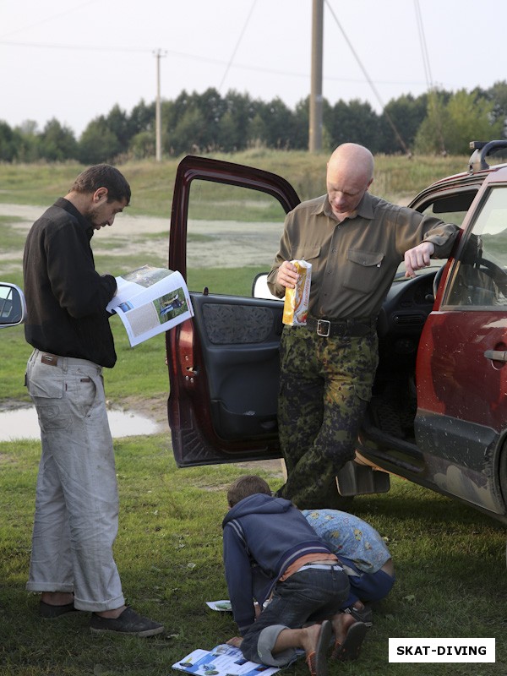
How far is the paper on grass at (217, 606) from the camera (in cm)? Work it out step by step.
Edges: (206, 605), (231, 605)
Physical size ≈ 10.8 cm
Size in pixels = 231 - 206 = 25 px
Focal length ≈ 970 px
Distance from the camera = focal length * physical size / size in pixels = 970 * 10.8 / 25 = 419.0 cm
